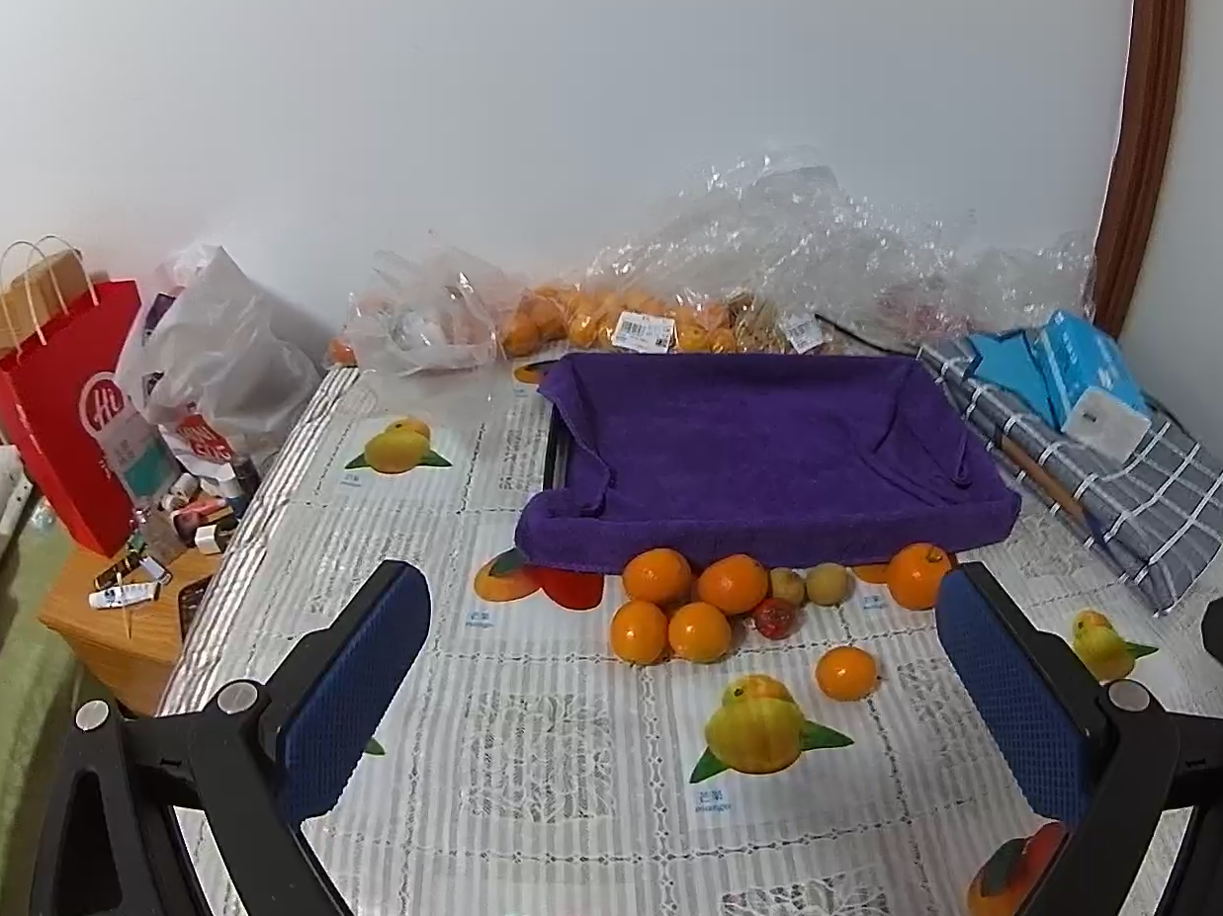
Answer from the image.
For the round orange seen at (x=736, y=582) to end up where the red fruit seen at (x=774, y=619) is, the camera-frame move is 2.2 centimeters right, 2.2 centimeters down and 0.3 centimeters back.
For the red fruit seen at (x=774, y=619) versus the purple-lined tray seen at (x=780, y=458) in the camera frame, the vertical direction is down.
